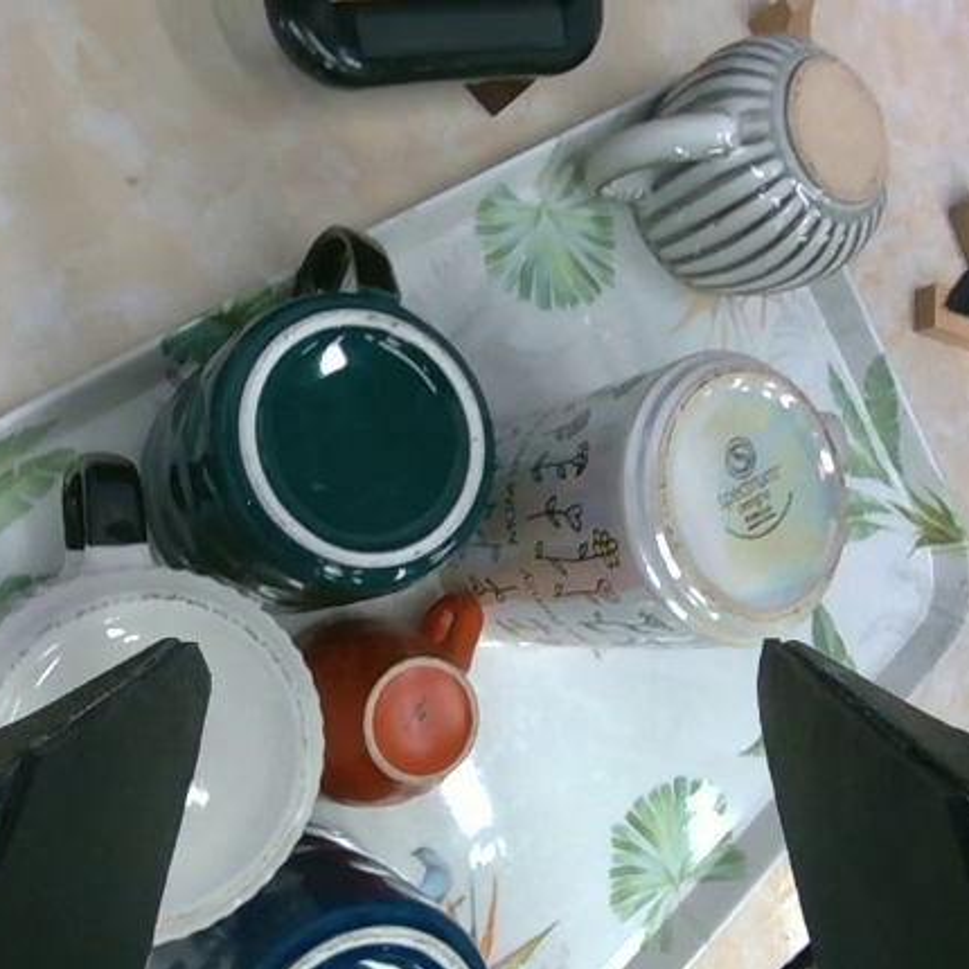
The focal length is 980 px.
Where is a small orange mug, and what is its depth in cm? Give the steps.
Position in the image: (393, 674)
Edge pixels: (390, 625), (418, 794)
Apparent size = √((418 − 390)² + (794 − 625)²) = 171 px
Real size ≈ 5.2 cm
Distance = focal length × real size / apparent size = 980 × 5.2 / 171 = 29.8 cm
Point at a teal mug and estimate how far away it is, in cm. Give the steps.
Position in the image: (318, 445)
Edge pixels: (216, 353), (440, 563)
Apparent size = √((440 − 216)² + (563 − 353)²) = 307 px
Real size ≈ 7.9 cm
Distance = focal length × real size / apparent size = 980 × 7.9 / 307 = 25.2 cm
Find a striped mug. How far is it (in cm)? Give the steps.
Position in the image: (744, 170)
Edge pixels: (681, 79), (834, 271)
Apparent size = √((834 − 681)² + (271 − 79)²) = 246 px
Real size ≈ 9.8 cm
Distance = focal length × real size / apparent size = 980 × 9.8 / 246 = 39.0 cm
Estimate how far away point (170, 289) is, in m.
0.326
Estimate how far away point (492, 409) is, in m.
0.378
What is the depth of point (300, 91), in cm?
35.6
